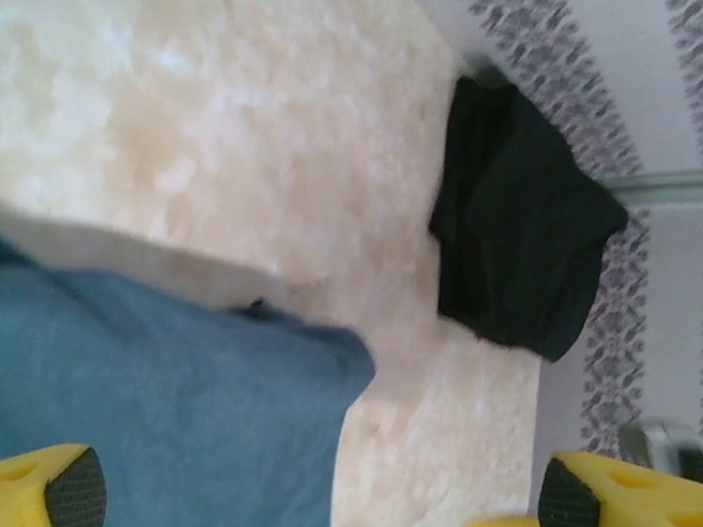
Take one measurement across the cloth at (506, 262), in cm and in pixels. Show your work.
Actual size ≈ 21.1 cm
Endpoints: (483, 337), (550, 125)
Size in the image = √((550 - 483)² + (337 - 125)²) = 222 px
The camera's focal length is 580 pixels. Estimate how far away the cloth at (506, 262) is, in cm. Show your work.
Distance = focal length × actual size / size in the image = 580 × 21.1 / 222 = 55.1 cm
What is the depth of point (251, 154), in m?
0.322
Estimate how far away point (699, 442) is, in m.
0.263
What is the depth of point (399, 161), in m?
0.450
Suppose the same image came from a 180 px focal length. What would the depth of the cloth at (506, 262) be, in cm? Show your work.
Distance = focal length × actual size / size in the image = 180 × 21.1 / 222 = 17.1 cm
